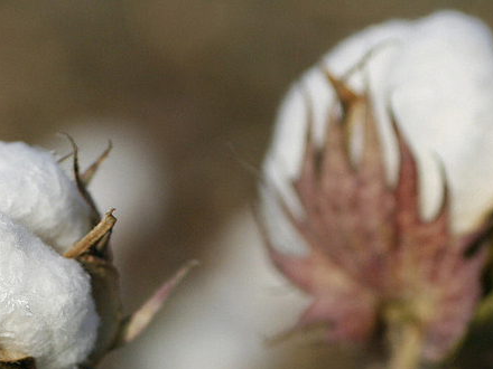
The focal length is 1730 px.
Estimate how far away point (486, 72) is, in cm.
32.9
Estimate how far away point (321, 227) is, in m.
0.339
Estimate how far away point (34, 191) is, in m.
0.286
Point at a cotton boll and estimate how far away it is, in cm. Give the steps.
Location: (454, 114)
Edge pixels: (439, 15), (468, 228)
Size in pixels = √((468 - 439)² + (228 - 15)²) = 215 px
Real size ≈ 4.1 cm
Distance from the camera = focal length × real size / size in pixels = 1730 × 4.1 / 215 = 33.0 cm
